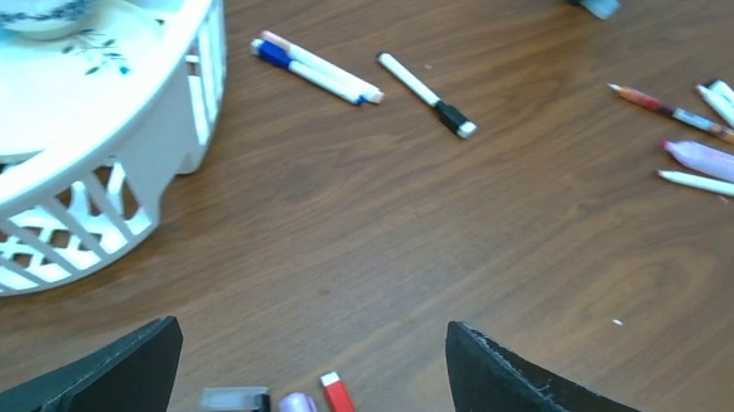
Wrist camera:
Q1. From the camera's perspective, should a hand pushing the pink pen seen at column 696, row 156 sideways away from the gripper start on its left or right side?
A1. Left.

Q2. If x were measured leftward from the right edge, which of the pink pen seen at column 696, row 156 and the image centre would have the higher x, the centre or the object?
A2. The centre.

